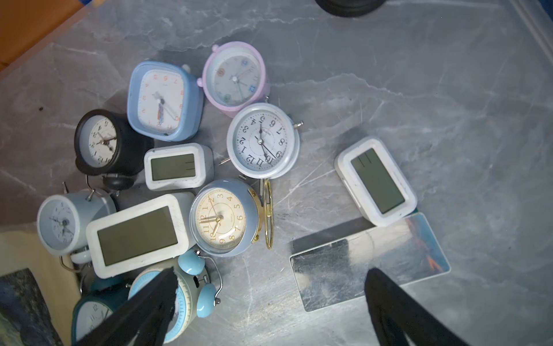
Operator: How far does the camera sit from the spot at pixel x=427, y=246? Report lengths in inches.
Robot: 8.2 inches
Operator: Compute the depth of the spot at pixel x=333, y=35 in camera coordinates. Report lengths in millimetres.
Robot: 259 millimetres
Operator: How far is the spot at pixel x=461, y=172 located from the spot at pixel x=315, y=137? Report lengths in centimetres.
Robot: 17.3 centimetres
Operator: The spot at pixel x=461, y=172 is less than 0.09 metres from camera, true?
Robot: no
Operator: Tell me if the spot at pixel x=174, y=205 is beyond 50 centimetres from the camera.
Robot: no
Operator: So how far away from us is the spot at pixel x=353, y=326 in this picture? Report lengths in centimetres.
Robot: 23.9 centimetres
